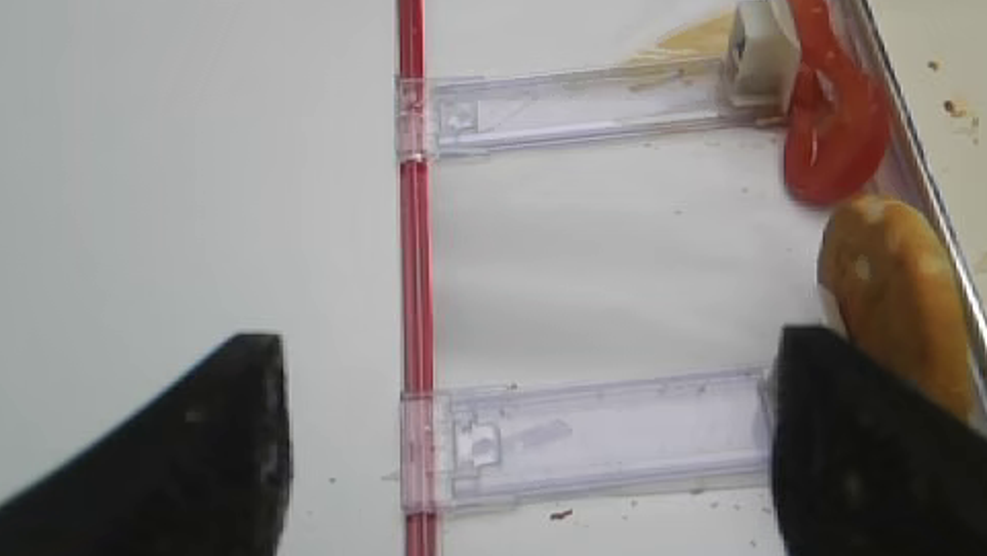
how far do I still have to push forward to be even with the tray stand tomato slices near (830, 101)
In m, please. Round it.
approx. 0.26 m
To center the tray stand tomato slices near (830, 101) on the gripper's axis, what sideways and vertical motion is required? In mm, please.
115 mm right and 44 mm down
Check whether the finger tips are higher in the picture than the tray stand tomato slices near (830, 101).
no
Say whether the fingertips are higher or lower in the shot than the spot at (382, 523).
higher
